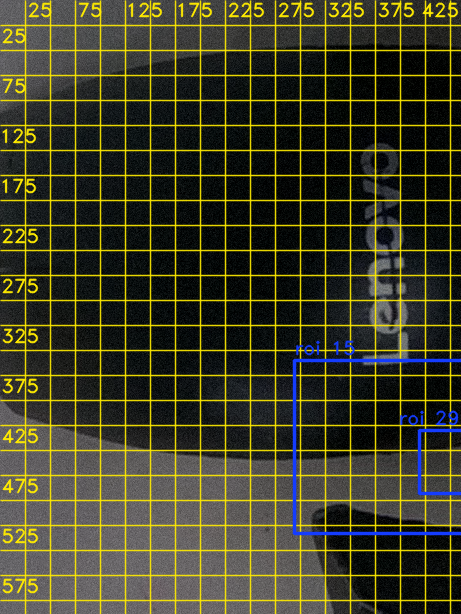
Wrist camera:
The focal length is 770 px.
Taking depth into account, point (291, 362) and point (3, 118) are 74 mm apart.
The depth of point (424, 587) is 72 mm.
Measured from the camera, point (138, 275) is 106 mm away.
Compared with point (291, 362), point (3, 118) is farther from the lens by 40 mm.
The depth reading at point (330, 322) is 93 mm.
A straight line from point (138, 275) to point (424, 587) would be 56 mm long.
